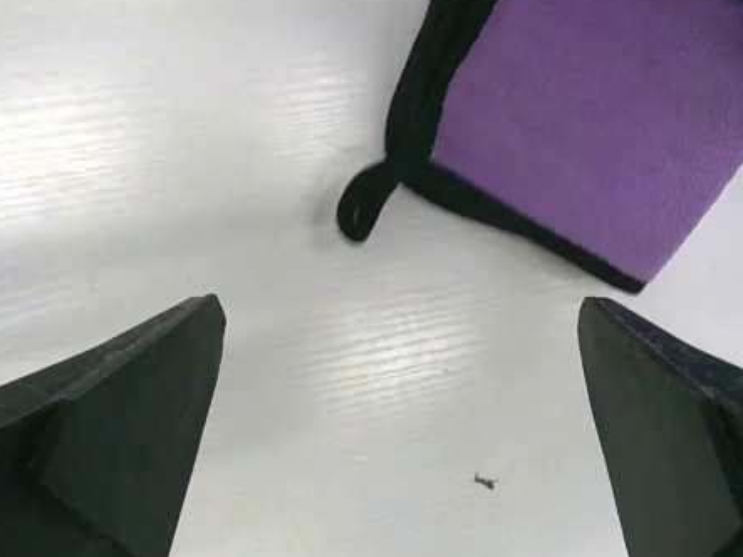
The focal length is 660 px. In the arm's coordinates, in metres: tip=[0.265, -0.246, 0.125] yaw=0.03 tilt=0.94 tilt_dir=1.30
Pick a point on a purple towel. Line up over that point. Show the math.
Purple towel: pixel (586, 91)
Spot straight below the gripper: (303, 279)
Error right in the picture ≈ 0.104 m
Error up in the picture ≈ 0.072 m
Picture right, in the arm's axes = (cos(yaw), sin(yaw)) = (cos(0.03), sin(0.03)) = (1.000, 0.030)
Picture up, in the arm's axes = (-sin(yaw), cos(yaw)) = (-0.030, 1.000)
Move = error right × picture right + error up × picture up = 0.104 × (1.000, 0.030) + 0.072 × (-0.030, 1.000) = (0.102, 0.075) m
New position = tip + move = (0.265, -0.246) + (0.102, 0.075) = (0.367, -0.171) m
Distance to move = √(0.102² + 0.075²) = 0.127 m
Already lined up (within 0.02 m)? 0.127 ≥ 0.02, so no
